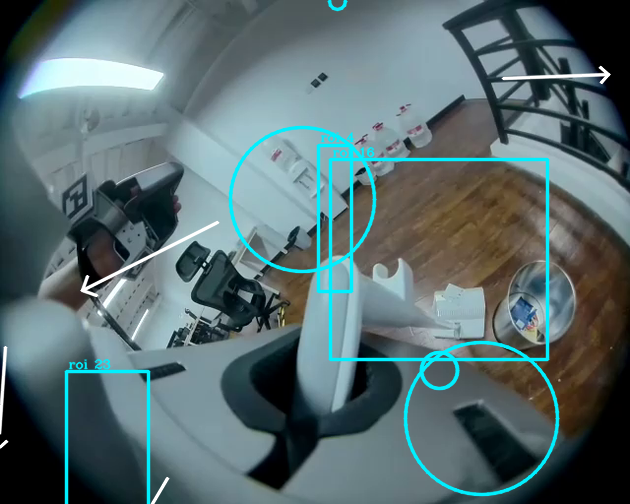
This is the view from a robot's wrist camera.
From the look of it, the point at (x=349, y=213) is 1.77 m from the camera.
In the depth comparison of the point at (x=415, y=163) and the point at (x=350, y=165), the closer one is the point at (x=415, y=163).
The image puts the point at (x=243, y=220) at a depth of 2.29 m.
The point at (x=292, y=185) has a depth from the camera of 1.94 m.
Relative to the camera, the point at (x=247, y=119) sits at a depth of 1.38 m.
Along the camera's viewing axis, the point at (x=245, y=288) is 1.37 m out.
